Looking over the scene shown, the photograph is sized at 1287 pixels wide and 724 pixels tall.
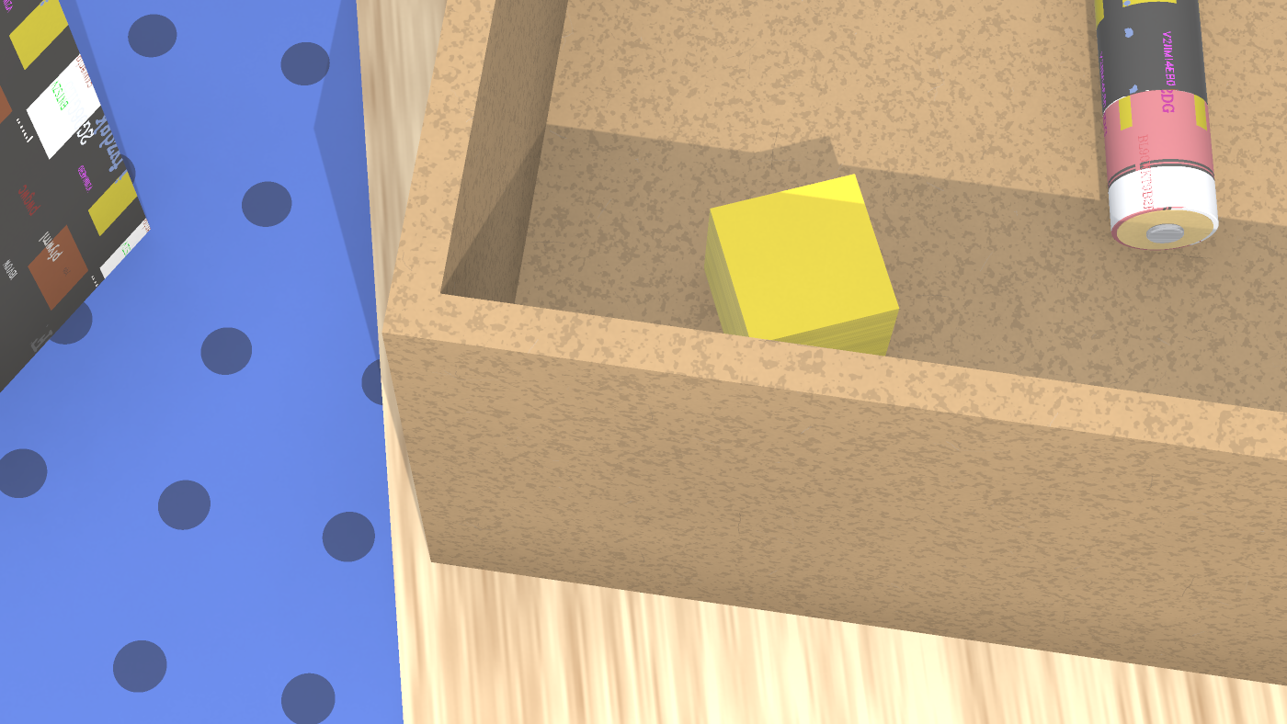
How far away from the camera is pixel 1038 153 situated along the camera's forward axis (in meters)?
0.520

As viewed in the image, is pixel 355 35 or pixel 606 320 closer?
pixel 606 320

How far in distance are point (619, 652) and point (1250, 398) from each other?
0.135m

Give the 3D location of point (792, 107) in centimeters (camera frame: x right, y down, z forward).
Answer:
(3.1, -5.3, 52.3)

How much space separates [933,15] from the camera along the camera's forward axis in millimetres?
532

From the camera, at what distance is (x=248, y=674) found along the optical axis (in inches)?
18.96

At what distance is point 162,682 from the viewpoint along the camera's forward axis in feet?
1.578

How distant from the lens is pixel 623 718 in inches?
18.88

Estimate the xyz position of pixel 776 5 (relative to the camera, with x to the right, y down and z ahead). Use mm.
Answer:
(28, -75, 532)

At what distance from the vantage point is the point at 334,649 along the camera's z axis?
1.587ft

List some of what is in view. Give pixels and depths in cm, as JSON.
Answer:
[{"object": "cube", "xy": [802, 269], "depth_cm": 47.9}]

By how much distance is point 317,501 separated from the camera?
0.494 m

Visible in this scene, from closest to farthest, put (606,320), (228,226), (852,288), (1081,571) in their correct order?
(606,320)
(1081,571)
(852,288)
(228,226)

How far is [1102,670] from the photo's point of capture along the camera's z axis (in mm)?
484

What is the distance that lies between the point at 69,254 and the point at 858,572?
164 millimetres

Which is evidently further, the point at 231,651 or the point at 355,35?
the point at 355,35

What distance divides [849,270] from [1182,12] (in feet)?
0.306

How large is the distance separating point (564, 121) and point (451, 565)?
0.317 ft
